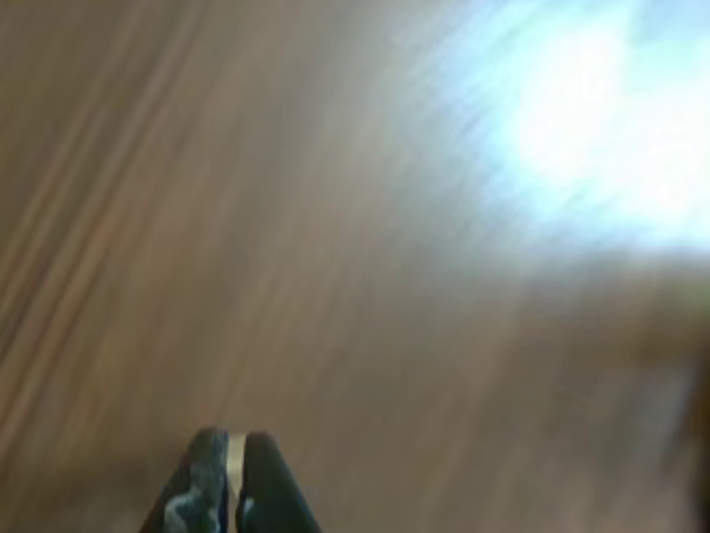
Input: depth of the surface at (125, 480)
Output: around 270 mm
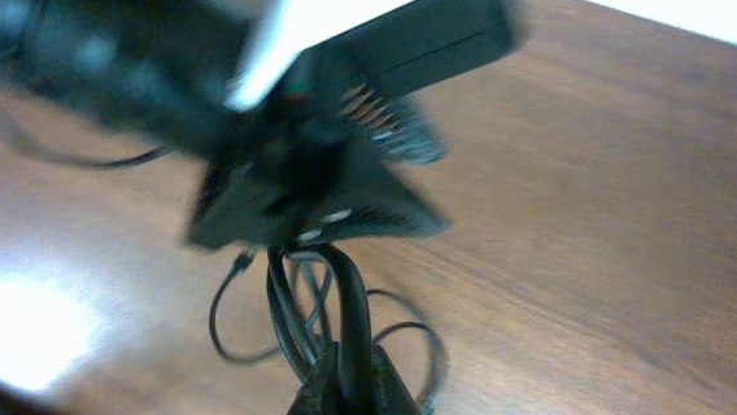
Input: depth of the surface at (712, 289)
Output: around 467 mm
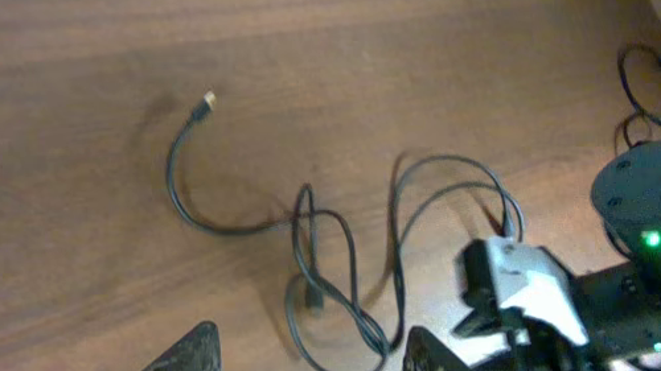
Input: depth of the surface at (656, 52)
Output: around 844 mm
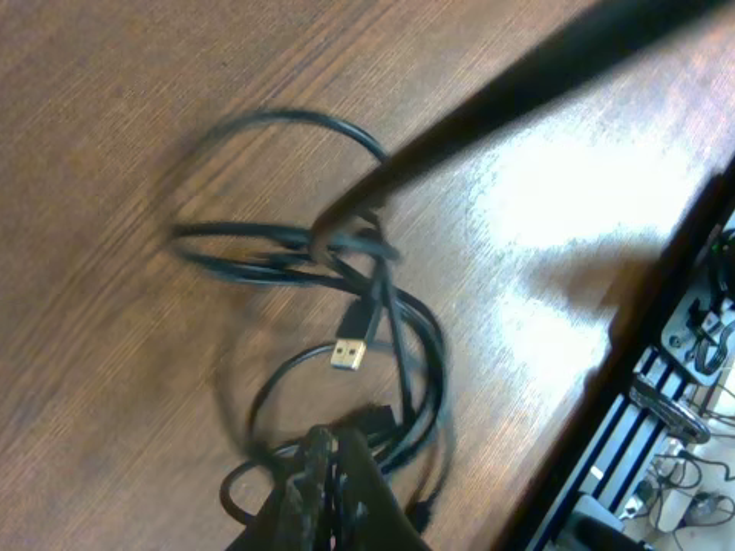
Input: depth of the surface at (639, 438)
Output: around 405 mm
